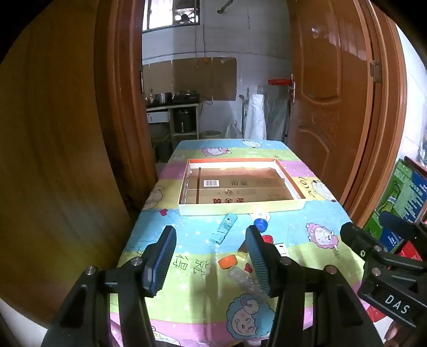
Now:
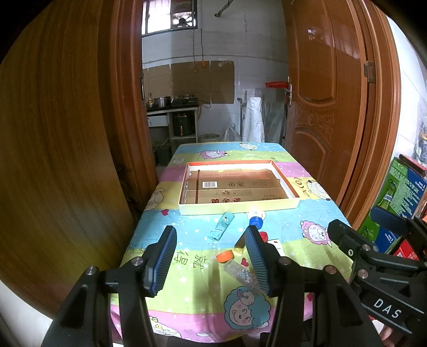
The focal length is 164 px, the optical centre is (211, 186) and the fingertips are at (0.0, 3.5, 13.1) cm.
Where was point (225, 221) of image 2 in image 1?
[228, 222]
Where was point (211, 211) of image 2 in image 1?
[213, 211]
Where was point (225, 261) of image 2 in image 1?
[228, 266]
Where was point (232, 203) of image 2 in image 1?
[235, 203]
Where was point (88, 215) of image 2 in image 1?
[79, 214]
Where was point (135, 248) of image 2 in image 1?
[132, 250]
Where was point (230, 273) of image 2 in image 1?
[233, 280]
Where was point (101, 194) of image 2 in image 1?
[94, 192]
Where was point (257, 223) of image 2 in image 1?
[262, 225]
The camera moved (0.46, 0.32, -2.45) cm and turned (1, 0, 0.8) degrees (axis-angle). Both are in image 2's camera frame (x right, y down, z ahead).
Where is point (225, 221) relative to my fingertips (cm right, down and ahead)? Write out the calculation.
In image 1: (228, 222)
Lens distortion: small
With the camera's turn undone = (228, 222) rotated by (-1, 0, -0.8) degrees = (229, 225)
Shift in x = 229 − 225 = 4 px, too small to triangulate
Depth ≈ 34.9 cm
Right of the camera = (x − centre x) × depth / focal length = (225 − 211) × 34.9 / 164 = 3.0 cm
Down from the camera = (y − centre y) × depth / focal length = (221 − 186) × 34.9 / 164 = 7.4 cm
From the fingertips = (right, down, depth) − fingertips = (3.0, 7.4, 34.9) − (0.0, 3.5, 13.1) = (3.0, 3.9, 21.8) cm
Would the fingertips close on that exact spot? no
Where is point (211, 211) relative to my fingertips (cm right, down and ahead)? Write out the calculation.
In image 1: (213, 211)
Lens distortion: small
With the camera's turn undone = (213, 211) rotated by (-1, 0, -0.8) degrees = (213, 214)
Shift in y = 214 − 211 = 3 px, too small to triangulate
Depth ≈ 37.4 cm
Right of the camera = (x − centre x) × depth / focal length = (211 − 211) × 37.4 / 164 = 0.0 cm
Down from the camera = (y − centre y) × depth / focal length = (211 − 186) × 37.4 / 164 = 5.7 cm
From the fingertips = (right, down, depth) − fingertips = (0.0, 5.7, 37.4) − (0.0, 3.5, 13.1) = (0.0, 2.2, 24.3) cm
Would the fingertips close on that exact spot? no
